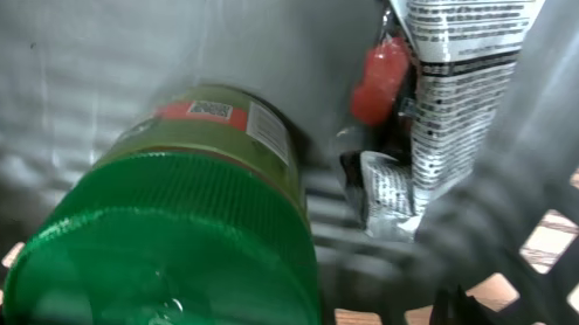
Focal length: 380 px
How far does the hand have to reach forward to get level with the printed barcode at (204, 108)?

approximately 3.1 centimeters

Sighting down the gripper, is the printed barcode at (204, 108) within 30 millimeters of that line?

no

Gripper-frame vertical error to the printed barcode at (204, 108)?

4.2 centimeters up

